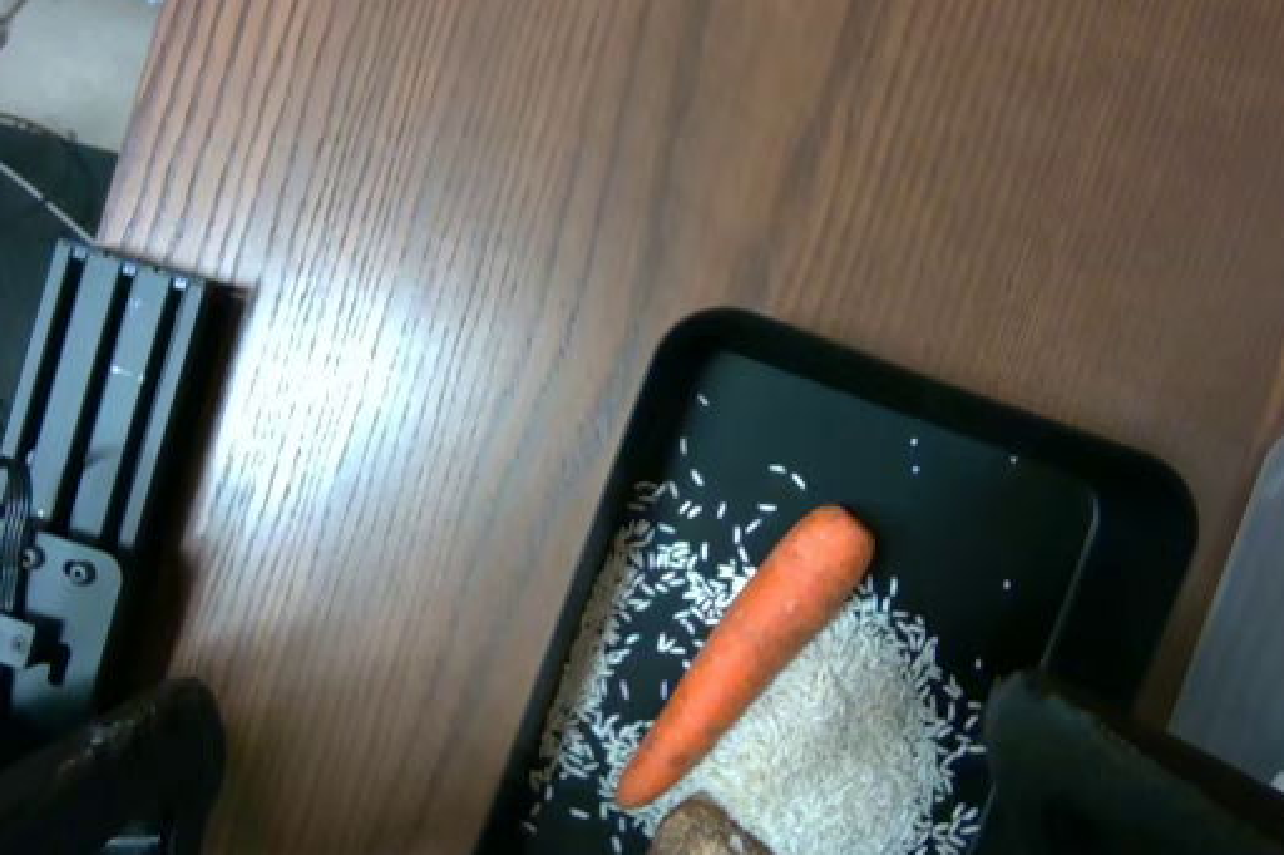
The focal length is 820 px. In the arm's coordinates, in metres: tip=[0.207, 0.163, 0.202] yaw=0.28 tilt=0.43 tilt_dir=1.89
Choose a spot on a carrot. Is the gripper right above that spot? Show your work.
Carrot: pixel (791, 600)
Spot straight below the gripper: (612, 513)
Offset right in the image ~ 0.062 m
Offset up in the image ~ -0.028 m
Image right, in the arm's axes = (cos(yaw), sin(yaw)) = (cos(0.28), sin(0.28)) = (0.961, 0.276)
Image up, in the arm's axes = (-sin(yaw), cos(yaw)) = (-0.276, 0.961)
Move = offset right * image right + offset up * image up = 0.062 * (0.961, 0.276) + (-0.028) * (-0.276, 0.961) = (0.067, -0.010) m
New position = tip + move = (0.207, 0.163) + (0.067, -0.010) = (0.274, 0.153) m
Length of the move = sqrt(0.067**2 + (-0.010)**2) = 0.068 m
Lined up (within 0.02 m)? 0.068 >= 0.02, so no
